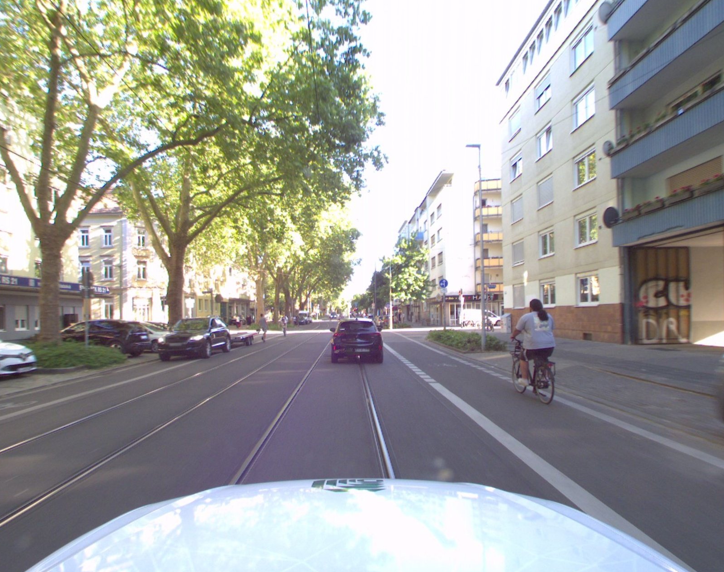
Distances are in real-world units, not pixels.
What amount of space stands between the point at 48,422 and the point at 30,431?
19.6 inches

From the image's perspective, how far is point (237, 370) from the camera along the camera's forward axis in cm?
1236

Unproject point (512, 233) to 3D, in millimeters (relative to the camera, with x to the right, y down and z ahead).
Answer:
(9859, -3376, 29896)

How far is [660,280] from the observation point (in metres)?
17.5

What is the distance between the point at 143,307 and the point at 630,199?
44449 mm

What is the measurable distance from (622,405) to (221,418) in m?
6.83

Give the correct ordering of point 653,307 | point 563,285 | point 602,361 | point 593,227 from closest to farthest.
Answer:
point 602,361 < point 653,307 < point 593,227 < point 563,285

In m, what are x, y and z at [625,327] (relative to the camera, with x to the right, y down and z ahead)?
(10.38, 1.69, 17.86)

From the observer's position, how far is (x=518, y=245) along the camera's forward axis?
28.9 meters

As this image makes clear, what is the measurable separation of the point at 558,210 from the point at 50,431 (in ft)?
77.2

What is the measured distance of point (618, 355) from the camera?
1414 cm

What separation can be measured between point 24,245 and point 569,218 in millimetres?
32809

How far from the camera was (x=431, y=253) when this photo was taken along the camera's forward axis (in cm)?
5721

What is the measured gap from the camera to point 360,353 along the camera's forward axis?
13350 mm

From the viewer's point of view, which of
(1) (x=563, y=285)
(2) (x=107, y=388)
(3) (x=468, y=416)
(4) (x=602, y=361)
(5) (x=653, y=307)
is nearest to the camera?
(3) (x=468, y=416)

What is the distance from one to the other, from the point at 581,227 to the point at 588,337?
5243mm

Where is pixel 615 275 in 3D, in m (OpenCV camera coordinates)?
(10.32, -0.35, 18.56)

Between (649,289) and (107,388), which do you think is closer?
(107,388)

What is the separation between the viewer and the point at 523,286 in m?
28.1

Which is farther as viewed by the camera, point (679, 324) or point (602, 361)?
point (679, 324)

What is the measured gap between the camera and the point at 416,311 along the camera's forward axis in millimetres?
70518

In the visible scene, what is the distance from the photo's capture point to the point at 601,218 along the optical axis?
64.3 ft

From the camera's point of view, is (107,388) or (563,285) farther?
(563,285)
